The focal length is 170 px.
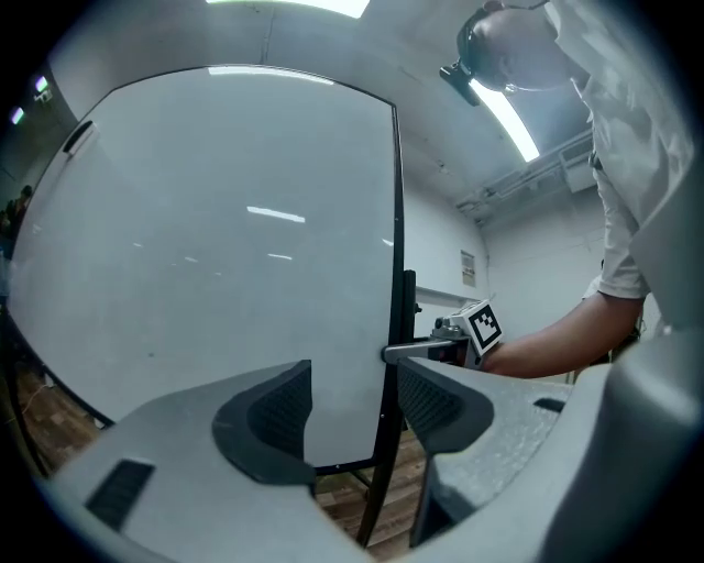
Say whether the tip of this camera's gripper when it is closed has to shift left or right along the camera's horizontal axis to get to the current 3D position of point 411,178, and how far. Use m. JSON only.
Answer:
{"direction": "right", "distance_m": 0.881}

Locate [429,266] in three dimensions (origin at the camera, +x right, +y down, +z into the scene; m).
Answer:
(1.003, -0.202, 2.122)

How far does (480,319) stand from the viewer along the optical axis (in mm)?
206

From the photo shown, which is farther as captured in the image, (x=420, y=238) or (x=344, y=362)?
(x=420, y=238)

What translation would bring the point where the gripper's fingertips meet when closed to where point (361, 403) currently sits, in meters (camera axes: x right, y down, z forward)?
(0.001, 0.112, 0.087)

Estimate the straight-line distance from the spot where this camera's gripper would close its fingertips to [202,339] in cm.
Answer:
18.3

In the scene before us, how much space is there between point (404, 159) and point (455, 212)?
1.395 metres

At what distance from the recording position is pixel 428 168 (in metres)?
2.066

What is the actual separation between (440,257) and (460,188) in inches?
51.08

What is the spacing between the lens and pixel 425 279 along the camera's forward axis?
205.0 cm

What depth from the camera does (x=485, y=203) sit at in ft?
8.067

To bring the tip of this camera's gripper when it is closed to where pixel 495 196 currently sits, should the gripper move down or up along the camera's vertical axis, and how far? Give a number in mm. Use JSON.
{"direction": "up", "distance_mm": 1482}

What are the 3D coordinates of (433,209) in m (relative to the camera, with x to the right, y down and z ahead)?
(1.247, -1.141, 2.364)

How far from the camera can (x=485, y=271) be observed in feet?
9.219

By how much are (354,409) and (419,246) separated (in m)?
2.182

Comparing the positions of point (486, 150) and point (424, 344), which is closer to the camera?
point (424, 344)

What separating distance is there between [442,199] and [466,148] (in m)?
0.928

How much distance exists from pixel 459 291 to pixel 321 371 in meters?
2.702

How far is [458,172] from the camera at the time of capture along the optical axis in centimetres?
208.5

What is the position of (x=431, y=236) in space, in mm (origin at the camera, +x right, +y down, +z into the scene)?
(1106, -644, 2229)

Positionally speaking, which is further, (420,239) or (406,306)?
(420,239)

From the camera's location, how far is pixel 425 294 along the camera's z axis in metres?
2.091

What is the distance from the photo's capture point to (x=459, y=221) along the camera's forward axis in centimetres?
264.3

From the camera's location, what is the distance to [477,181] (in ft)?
7.213

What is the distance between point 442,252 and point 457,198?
3.871 feet
